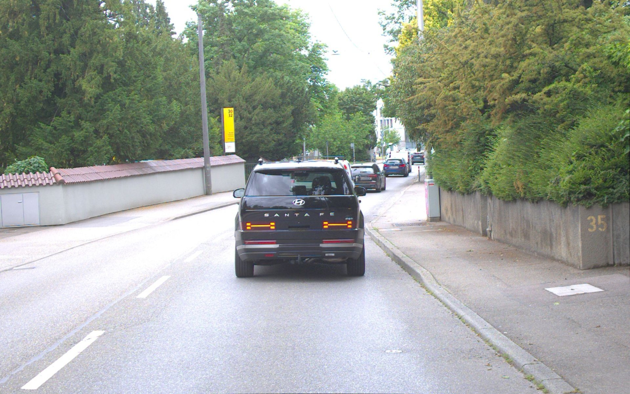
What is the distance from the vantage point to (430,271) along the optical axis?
51.7 ft

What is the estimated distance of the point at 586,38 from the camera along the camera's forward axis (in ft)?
51.6

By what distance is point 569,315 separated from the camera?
440 inches

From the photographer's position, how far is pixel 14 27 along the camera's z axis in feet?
162

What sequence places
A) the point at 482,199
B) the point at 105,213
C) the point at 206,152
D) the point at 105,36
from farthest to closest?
the point at 206,152, the point at 105,36, the point at 105,213, the point at 482,199

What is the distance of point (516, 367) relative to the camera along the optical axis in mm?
8818

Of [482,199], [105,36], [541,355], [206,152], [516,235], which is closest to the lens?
[541,355]

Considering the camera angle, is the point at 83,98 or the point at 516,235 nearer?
the point at 516,235

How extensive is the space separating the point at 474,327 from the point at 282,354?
243 cm

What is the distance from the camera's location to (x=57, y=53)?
4398cm

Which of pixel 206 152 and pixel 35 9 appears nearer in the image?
pixel 35 9

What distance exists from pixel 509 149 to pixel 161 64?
107 feet

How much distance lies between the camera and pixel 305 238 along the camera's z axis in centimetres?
1518

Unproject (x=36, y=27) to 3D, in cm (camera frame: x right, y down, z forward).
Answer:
(-1093, -653, 4454)

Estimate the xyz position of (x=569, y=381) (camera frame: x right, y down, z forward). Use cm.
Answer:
(183, 133, 799)

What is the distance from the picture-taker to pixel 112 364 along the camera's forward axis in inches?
351

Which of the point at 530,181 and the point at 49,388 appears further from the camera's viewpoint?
the point at 530,181

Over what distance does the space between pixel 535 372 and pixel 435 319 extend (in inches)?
125

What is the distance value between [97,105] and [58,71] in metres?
2.02

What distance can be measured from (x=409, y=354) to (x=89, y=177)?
30.4 meters

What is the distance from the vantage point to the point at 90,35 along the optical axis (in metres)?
44.4

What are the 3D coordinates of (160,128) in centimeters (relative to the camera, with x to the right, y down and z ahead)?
(-626, -262, 4610)

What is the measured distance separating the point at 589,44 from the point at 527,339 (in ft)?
27.9
